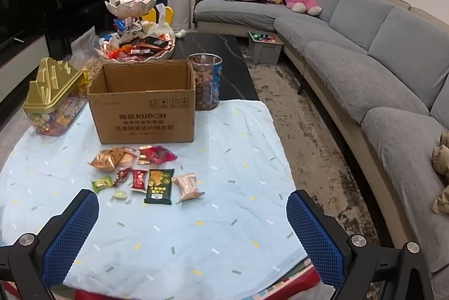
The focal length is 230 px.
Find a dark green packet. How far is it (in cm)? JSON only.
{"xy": [161, 177], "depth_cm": 45.8}
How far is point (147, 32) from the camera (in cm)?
108.8
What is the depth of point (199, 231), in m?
0.375
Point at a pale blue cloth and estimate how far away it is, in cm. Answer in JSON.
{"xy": [186, 251], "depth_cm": 34.3}
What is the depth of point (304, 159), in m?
1.034
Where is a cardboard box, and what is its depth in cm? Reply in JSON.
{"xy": [143, 102], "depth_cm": 46.7}
